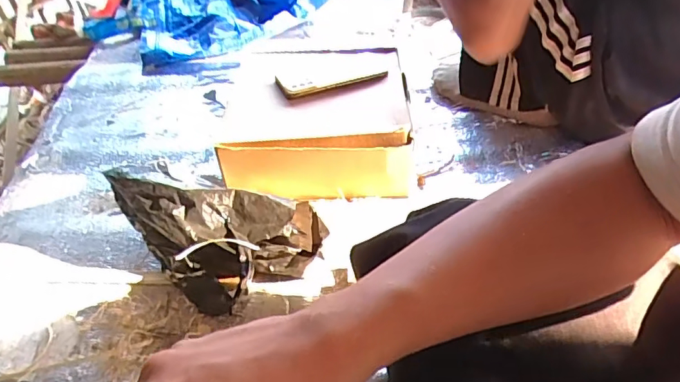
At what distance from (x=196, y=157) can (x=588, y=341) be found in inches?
24.59

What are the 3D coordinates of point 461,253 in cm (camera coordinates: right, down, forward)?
(6.8, 3.5, 27.8)

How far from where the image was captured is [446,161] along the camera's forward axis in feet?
2.469

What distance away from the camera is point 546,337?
0.309 m

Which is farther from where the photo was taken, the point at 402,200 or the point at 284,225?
the point at 402,200

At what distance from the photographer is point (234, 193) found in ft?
1.880

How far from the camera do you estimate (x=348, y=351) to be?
0.808 ft

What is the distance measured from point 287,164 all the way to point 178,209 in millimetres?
151

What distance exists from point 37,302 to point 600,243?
1.917 ft

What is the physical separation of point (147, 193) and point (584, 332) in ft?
1.536

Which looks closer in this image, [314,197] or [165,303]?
[165,303]

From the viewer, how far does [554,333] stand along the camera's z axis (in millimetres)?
309

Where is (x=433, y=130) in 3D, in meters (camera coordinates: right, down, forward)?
(0.153, -0.100, 0.814)

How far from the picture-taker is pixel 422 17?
1.093m

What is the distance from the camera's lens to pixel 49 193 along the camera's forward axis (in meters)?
0.728

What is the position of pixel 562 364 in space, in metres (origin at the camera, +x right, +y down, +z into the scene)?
(0.134, 0.105, 0.301)

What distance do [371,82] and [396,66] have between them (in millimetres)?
62

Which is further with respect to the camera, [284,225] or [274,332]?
[284,225]

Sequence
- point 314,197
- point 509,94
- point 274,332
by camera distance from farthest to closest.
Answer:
1. point 509,94
2. point 314,197
3. point 274,332

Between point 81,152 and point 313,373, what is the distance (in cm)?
68.6

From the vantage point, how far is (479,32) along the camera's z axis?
670 millimetres

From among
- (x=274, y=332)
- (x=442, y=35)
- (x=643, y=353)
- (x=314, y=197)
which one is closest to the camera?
(x=274, y=332)

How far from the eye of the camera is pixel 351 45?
3.629ft
